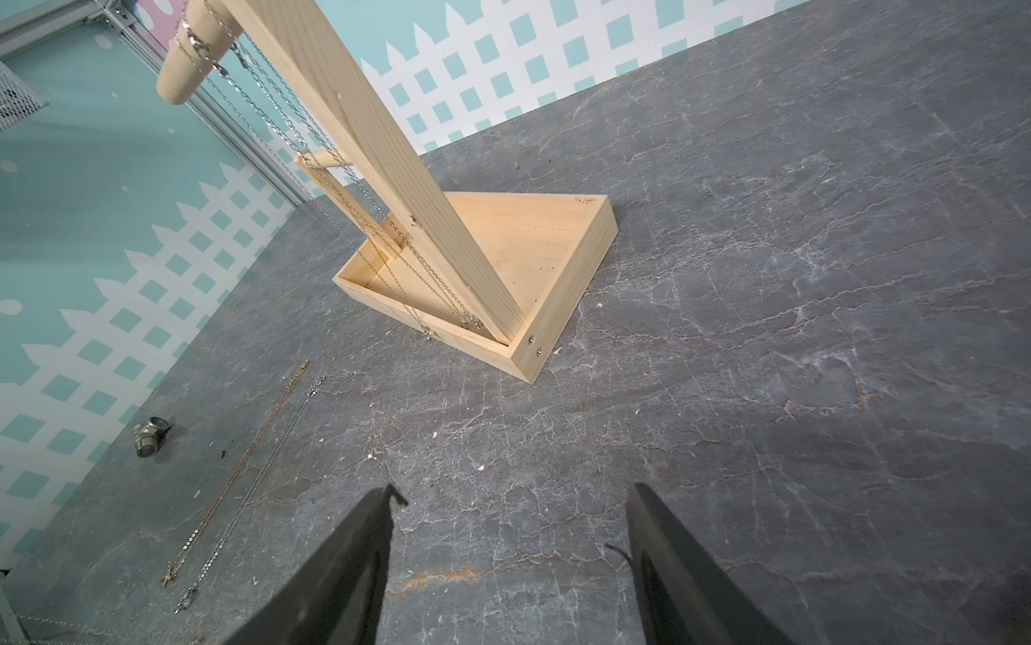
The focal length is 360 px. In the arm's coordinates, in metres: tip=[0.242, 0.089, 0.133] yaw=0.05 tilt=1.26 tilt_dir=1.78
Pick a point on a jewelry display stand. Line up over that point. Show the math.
Jewelry display stand: pixel (503, 251)
Where the gripper would land: (623, 595)
Error right in the picture ≈ -0.064 m
Error up in the picture ≈ 0.275 m
Picture right, in the arm's axes = (cos(yaw), sin(yaw)) = (cos(0.05), sin(0.05)) = (0.999, 0.050)
Picture up, in the arm's axes = (-sin(yaw), cos(yaw)) = (-0.050, 0.999)
Move = error right × picture right + error up × picture up = -0.064 × (0.999, 0.050) + 0.275 × (-0.050, 0.999) = (-0.078, 0.272) m
Goal = tip + move = (0.242, 0.089) + (-0.078, 0.272) = (0.164, 0.361) m
Length of the move = √((-0.078)² + 0.272²) = 0.283 m
Lined up to begin with (within 0.02 m)? 0.283 ≥ 0.02, so no
